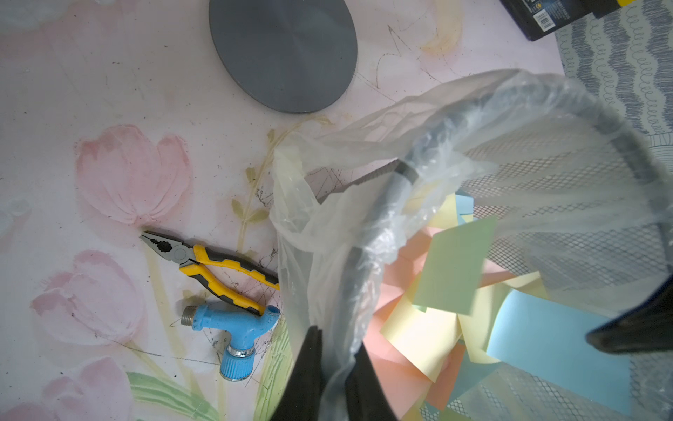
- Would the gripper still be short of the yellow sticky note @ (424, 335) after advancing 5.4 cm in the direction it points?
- Yes
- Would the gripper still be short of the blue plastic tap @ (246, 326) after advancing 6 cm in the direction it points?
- Yes
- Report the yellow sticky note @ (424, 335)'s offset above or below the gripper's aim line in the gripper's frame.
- 97 mm down
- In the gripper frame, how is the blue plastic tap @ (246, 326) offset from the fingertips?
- 105 mm left, 166 mm down, 133 mm forward
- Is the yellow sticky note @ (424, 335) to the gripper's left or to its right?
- Right
